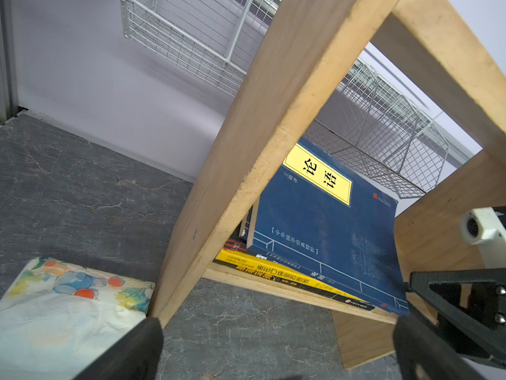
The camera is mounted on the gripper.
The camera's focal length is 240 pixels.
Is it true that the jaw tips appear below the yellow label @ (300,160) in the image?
Yes.
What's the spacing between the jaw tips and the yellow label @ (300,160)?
7.0 in.
